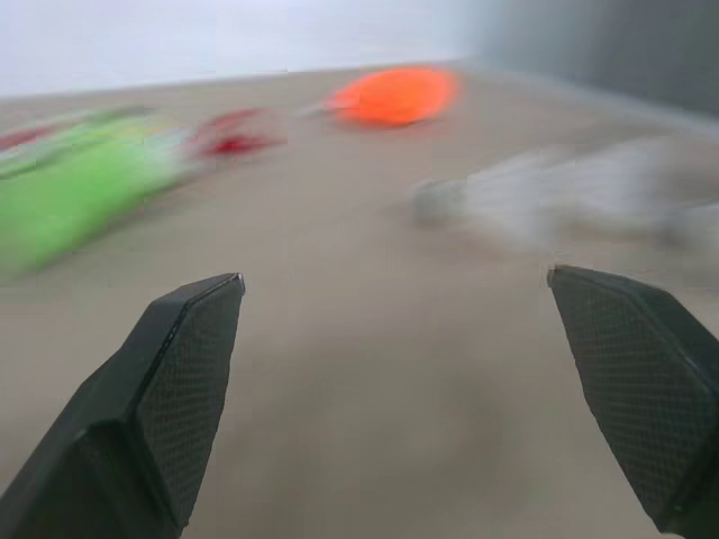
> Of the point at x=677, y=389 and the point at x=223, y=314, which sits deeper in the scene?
The point at x=223, y=314.
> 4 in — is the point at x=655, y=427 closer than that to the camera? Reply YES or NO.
YES
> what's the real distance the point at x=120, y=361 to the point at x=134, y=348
About 0.1 in.
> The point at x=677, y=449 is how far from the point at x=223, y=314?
Estimated: 3.2 in.
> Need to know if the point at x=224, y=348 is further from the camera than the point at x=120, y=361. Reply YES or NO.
YES
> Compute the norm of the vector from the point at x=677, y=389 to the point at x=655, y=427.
It comes to 0.3 in.
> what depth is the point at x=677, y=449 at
Looks like 2.5 in.
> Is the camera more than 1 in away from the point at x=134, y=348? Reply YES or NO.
YES
